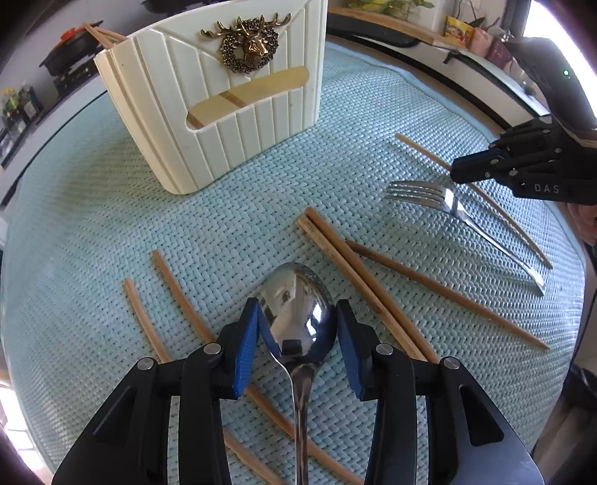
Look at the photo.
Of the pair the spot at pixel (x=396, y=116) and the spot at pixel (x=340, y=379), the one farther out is the spot at pixel (x=396, y=116).
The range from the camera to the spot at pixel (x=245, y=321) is nine centimetres.
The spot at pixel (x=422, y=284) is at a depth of thirteen centimetres.
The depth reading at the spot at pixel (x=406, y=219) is fifteen centimetres.
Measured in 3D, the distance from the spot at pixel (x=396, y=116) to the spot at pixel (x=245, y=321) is twenty-five centimetres.
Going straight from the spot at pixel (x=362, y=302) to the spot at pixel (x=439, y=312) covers five centimetres.
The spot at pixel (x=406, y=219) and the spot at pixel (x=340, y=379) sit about twelve centimetres from each other.
